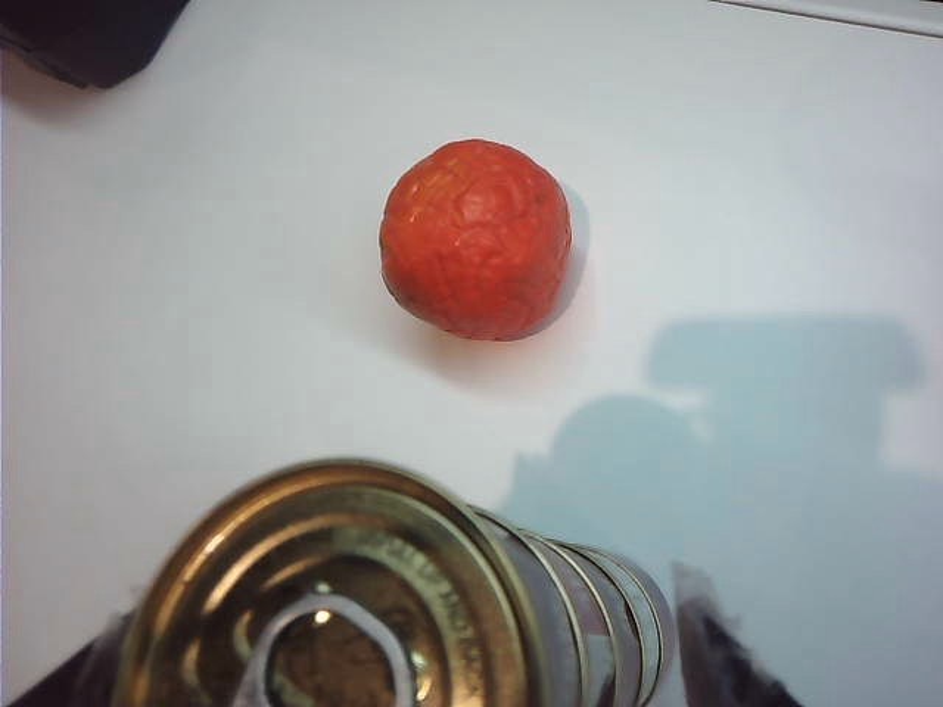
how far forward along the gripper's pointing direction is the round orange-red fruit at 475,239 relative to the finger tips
roughly 14.8 cm

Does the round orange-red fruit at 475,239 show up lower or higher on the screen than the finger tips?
higher

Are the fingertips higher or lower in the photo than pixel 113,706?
higher

